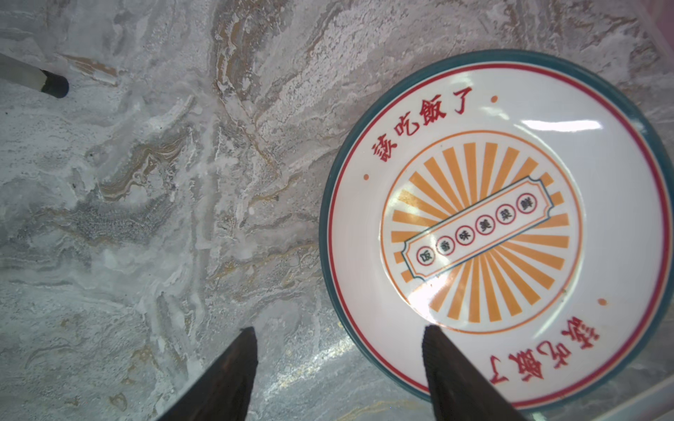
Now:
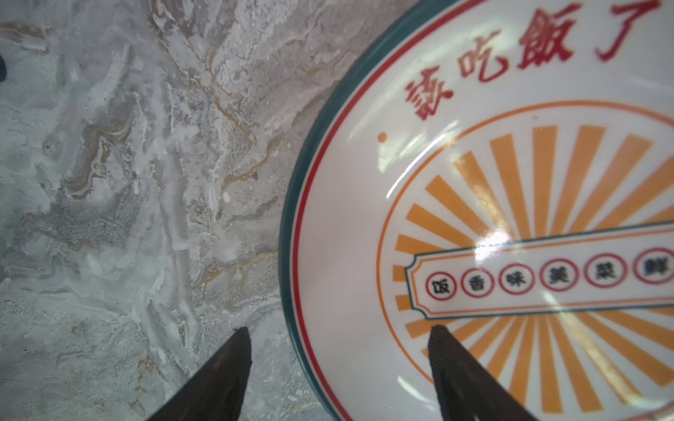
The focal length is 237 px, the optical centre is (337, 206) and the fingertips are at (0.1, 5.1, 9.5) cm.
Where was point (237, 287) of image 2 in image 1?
[248, 280]
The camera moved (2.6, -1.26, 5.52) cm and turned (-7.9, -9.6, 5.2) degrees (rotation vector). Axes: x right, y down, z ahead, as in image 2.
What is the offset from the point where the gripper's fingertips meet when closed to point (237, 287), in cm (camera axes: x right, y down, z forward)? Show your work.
Same point in image 1: (248, 280)
Lens distortion: small
Corrected for the turn = (248, 280) rotated by (7.9, 9.6, -5.2) degrees = (298, 248)
Shift in x = 298 − 237 = 61 px
Pixels from centre = 298 − 337 = -39 px
Depth = (focal length × move right − pixels from centre × move ahead) ÷ shift = (237 × 2.6 − (-39) × 5.52) ÷ 61 = (616.2 − (-215.28)) ÷ 61 = 831.48 ÷ 61 = 13.6 cm
Right of the camera ≈ -5.7 cm
Down from the camera ≈ 4.3 cm
From the fingertips = (right, down, depth) − fingertips = (-5.7, 4.3, 13.6) − (0.1, 5.1, 9.5) = (-5.8, -0.8, 4.1) cm
Would closing now pinch that exact spot? no
